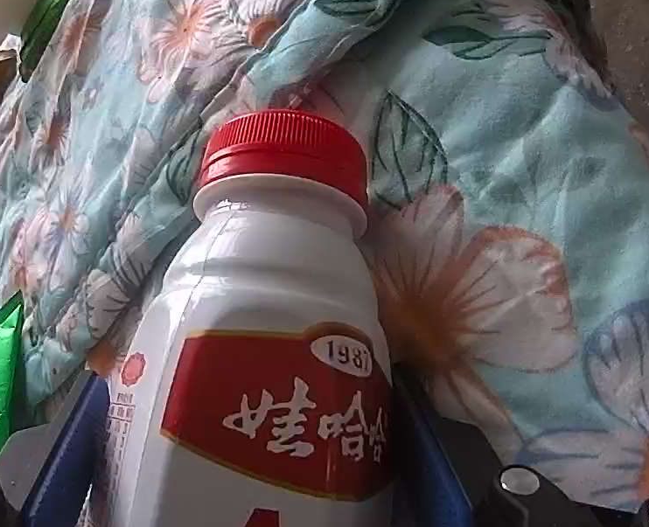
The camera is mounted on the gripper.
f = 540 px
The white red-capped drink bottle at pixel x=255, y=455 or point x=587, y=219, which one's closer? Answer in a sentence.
I'd say the white red-capped drink bottle at pixel x=255, y=455.
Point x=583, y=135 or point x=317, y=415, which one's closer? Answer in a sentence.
I'd say point x=317, y=415.
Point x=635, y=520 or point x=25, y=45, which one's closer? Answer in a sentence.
I'd say point x=635, y=520.
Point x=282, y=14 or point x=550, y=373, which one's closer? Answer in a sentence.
I'd say point x=550, y=373.
